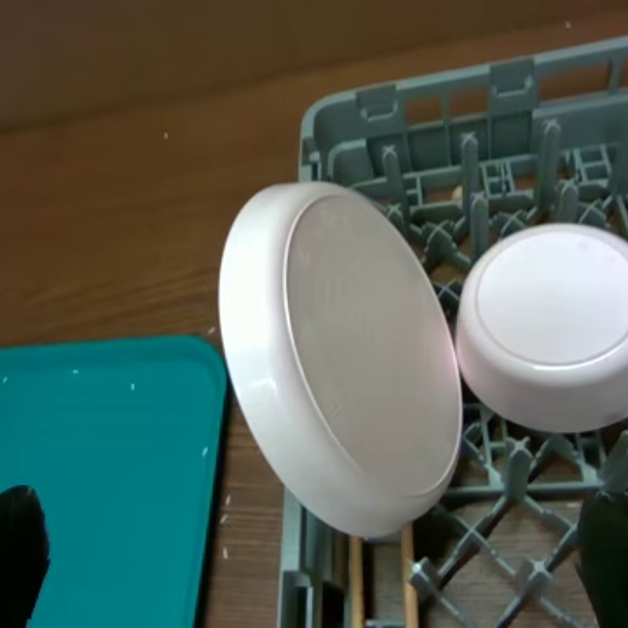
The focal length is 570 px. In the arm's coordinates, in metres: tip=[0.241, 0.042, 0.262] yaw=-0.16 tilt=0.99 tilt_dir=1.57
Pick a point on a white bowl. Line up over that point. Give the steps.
White bowl: at (564, 320)
Spot straight below the gripper: (427, 612)
Error right in the picture ~ 0.087 m
Error up in the picture ~ 0.124 m
Picture right, in the arm's axes = (cos(yaw), sin(yaw)) = (cos(-0.16), sin(-0.16)) = (0.987, -0.159)
Picture up, in the arm's axes = (-sin(yaw), cos(yaw)) = (0.159, 0.987)
Move = error right * picture right + error up * picture up = 0.087 * (0.987, -0.159) + 0.124 * (0.159, 0.987) = (0.106, 0.109) m
Goal = tip + move = (0.241, 0.042) + (0.106, 0.109) = (0.347, 0.151) m
Distance to move = sqrt(0.106**2 + 0.109**2) = 0.152 m
Lined up already (within 0.02 m)? 0.152 >= 0.02, so no
